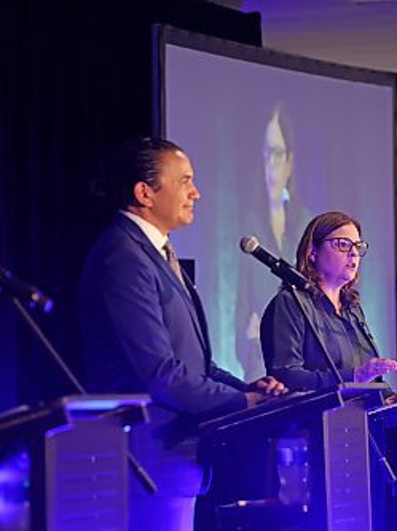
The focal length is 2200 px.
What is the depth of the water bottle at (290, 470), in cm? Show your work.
Edges: (292, 436), (294, 505)
Actual size across the view ≈ 25.1 cm
Size in pixels = sqrt((294 - 292)^2 + (505 - 436)^2) = 69 px
Distance = focal length * actual size / size in pixels = 2200 * 25.1 / 69 = 800.3 cm
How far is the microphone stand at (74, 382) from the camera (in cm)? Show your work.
Edges: (12, 297), (154, 492)
Actual size across the view ≈ 48.6 cm
Size in pixels = sqrt((154 - 12)^2 + (492 - 297)^2) = 241 px
Distance = focal length * actual size / size in pixels = 2200 * 48.6 / 241 = 443.7 cm
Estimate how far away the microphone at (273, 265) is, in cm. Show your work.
Edges: (241, 238), (309, 290)
Actual size across the view ≈ 23.2 cm
Size in pixels = sqrt((309 - 241)^2 + (290 - 238)^2) = 86 px
Distance = focal length * actual size / size in pixels = 2200 * 23.2 / 86 = 593.5 cm
